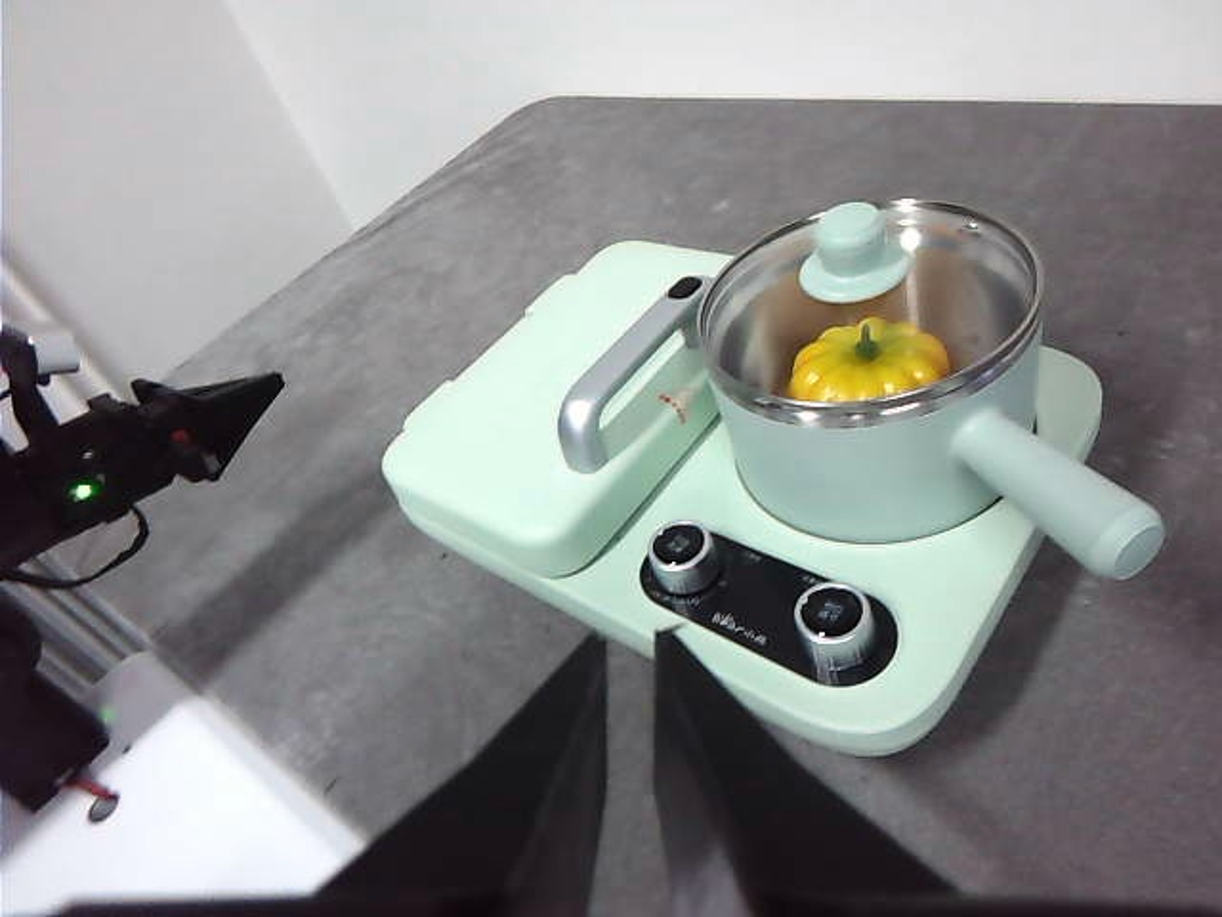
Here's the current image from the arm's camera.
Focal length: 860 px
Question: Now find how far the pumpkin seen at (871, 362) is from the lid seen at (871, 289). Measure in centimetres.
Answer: 5.8cm.

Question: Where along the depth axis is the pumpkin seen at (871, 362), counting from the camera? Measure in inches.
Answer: 17.0in.

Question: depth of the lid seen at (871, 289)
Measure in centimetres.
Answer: 38.2cm.

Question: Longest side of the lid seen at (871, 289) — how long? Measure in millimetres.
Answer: 151mm.

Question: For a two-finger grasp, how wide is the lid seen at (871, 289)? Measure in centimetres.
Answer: 10.0cm.

